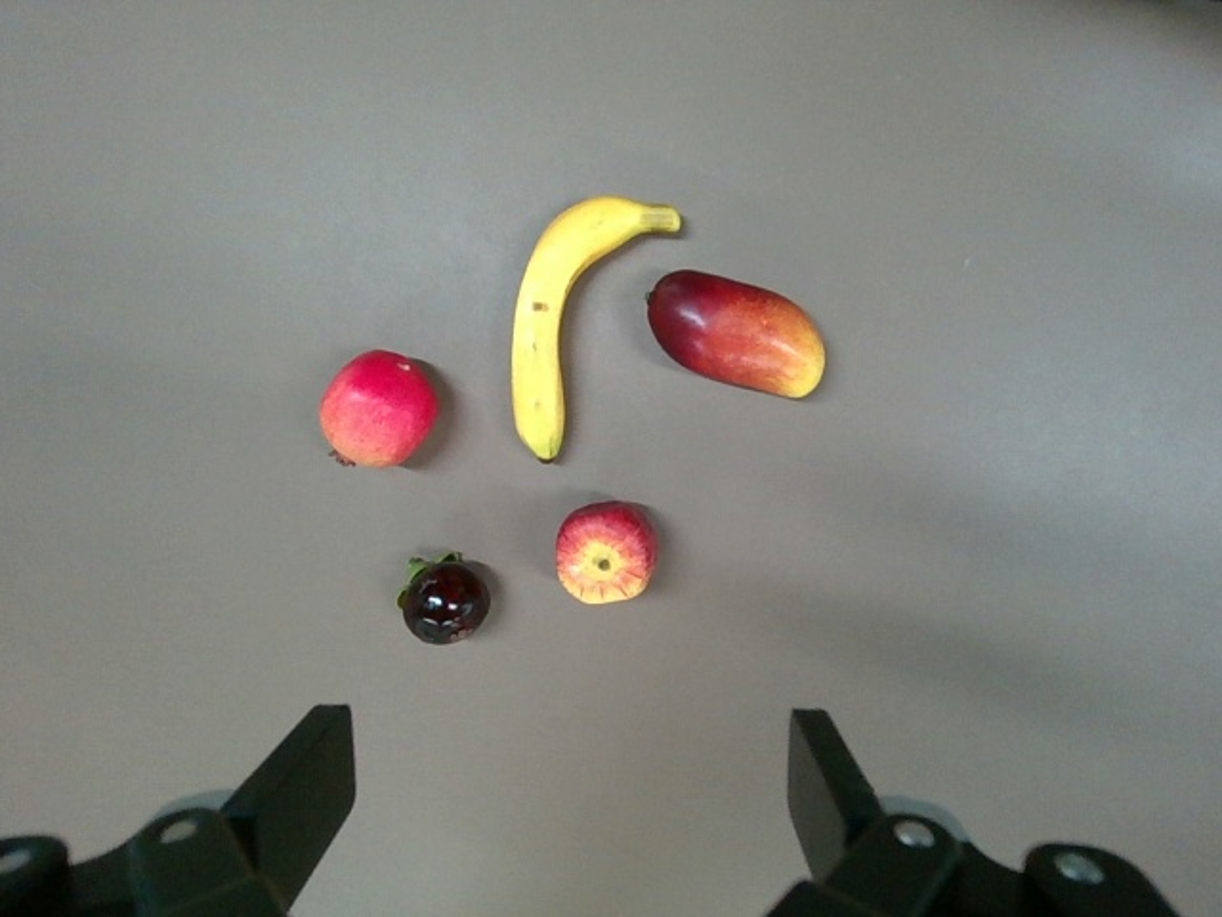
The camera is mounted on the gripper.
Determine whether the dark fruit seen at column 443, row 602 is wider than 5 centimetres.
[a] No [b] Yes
[b] Yes

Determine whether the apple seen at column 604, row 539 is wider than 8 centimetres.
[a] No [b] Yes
[a] No

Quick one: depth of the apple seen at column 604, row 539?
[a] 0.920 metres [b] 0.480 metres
[b] 0.480 metres

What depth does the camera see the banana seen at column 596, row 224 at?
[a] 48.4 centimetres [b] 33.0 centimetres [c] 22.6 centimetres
[a] 48.4 centimetres

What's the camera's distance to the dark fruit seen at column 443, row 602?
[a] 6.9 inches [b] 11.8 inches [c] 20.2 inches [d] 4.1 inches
[c] 20.2 inches

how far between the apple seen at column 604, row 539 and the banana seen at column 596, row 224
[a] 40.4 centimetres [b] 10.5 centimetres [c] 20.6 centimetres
[c] 20.6 centimetres

